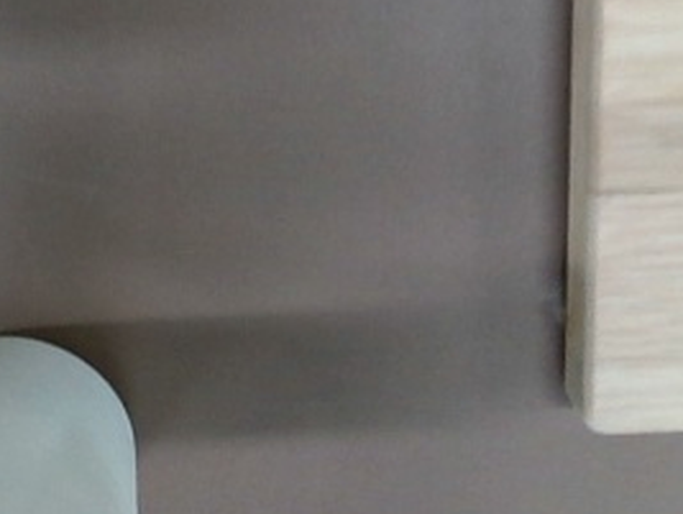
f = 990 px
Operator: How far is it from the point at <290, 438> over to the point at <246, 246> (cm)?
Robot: About 4.9 cm.
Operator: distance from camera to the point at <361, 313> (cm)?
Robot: About 22.6 cm.
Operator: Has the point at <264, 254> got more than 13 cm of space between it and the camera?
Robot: Yep.
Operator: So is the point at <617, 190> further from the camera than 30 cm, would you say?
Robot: Nope.
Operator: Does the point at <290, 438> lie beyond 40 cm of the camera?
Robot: Nope.
